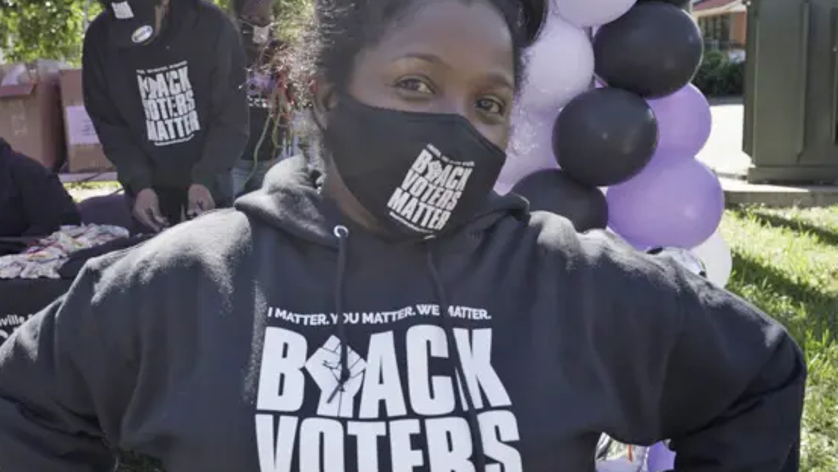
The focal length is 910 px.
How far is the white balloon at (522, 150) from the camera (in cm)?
299.6
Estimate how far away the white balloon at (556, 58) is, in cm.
284.6
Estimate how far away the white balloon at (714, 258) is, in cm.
342.4
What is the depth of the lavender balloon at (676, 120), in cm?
322.3
